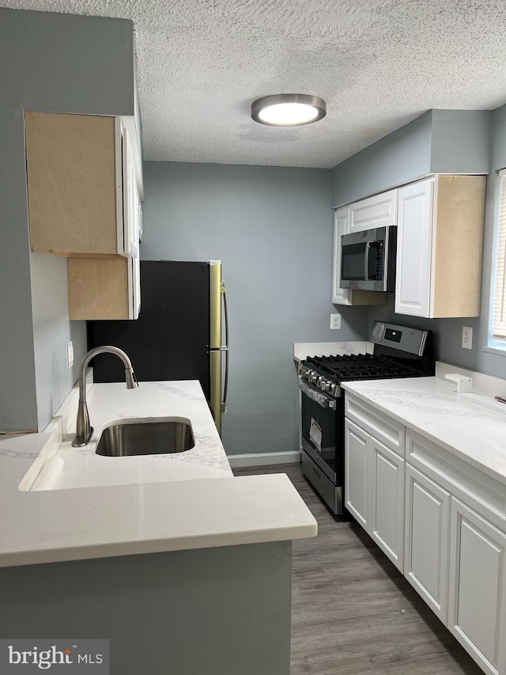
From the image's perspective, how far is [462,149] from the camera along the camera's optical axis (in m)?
2.62

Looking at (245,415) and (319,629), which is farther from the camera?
(245,415)

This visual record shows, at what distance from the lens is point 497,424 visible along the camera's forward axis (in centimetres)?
226

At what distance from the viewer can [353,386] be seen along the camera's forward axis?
2973mm

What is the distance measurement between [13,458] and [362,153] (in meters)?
2.90

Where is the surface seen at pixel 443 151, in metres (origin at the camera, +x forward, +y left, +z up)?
(2.60, -0.98, 0.95)

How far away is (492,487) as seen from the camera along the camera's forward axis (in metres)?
1.77

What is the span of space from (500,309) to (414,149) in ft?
3.18

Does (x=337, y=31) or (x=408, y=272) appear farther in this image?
(x=408, y=272)

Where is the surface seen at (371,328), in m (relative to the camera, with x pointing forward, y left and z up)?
(4.15, -0.97, 0.07)

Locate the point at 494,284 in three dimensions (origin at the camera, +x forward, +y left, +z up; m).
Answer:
(2.69, -1.28, 0.28)

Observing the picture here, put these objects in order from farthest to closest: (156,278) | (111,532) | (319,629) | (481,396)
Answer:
(156,278)
(481,396)
(319,629)
(111,532)

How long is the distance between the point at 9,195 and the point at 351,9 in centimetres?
123

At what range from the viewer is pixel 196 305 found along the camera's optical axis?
3.32 meters

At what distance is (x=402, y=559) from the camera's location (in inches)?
96.2

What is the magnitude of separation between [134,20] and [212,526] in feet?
5.22

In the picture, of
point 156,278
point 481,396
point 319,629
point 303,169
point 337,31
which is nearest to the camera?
point 337,31

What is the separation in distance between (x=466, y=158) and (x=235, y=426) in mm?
2540

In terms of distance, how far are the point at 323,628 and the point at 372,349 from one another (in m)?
2.36

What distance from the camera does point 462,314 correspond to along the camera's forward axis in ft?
9.12

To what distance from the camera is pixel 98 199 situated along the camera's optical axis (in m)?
1.64

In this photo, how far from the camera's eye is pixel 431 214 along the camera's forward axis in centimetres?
269

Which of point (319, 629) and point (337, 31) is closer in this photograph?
point (337, 31)
